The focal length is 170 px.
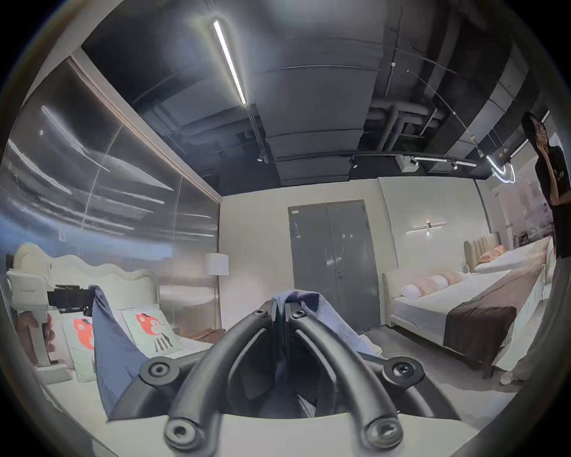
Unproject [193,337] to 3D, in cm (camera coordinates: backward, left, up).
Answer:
(-144.4, 102.4, -120.6)

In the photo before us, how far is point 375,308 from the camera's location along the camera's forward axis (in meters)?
2.430

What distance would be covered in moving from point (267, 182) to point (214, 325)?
9.332 feet

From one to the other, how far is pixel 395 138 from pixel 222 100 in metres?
3.241

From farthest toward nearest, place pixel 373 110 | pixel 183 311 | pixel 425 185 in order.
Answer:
pixel 425 185
pixel 373 110
pixel 183 311

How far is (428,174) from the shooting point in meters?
2.973

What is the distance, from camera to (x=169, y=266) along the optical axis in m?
1.714

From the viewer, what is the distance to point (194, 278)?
217.5cm

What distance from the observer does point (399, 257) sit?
2.575 m

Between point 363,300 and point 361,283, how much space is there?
31.3 centimetres

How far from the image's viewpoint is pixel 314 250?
284.0 cm

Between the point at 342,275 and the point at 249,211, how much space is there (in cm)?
206.9

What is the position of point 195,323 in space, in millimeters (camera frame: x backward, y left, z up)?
(-1928, 1268, -1334)

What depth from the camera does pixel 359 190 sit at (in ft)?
9.970

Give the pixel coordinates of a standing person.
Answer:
(553, 184)

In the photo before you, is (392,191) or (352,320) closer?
(352,320)

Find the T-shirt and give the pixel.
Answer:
(293, 298)

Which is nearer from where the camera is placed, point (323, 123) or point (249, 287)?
point (323, 123)

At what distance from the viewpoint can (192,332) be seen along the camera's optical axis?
5.929 feet
